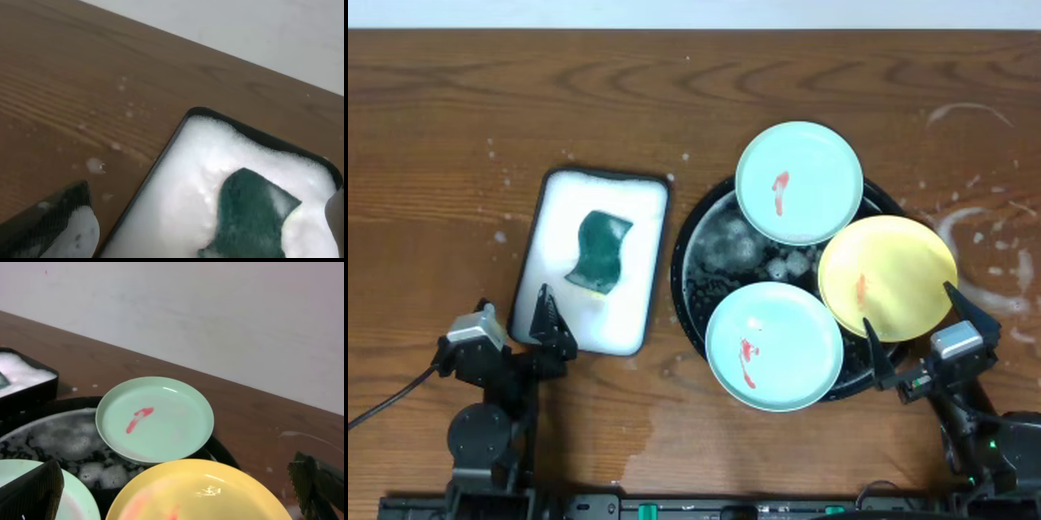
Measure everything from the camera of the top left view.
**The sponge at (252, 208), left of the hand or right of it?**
Looks like right.

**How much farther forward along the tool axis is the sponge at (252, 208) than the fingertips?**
12.8 centimetres.

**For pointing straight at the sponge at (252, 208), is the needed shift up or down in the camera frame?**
Shift down.

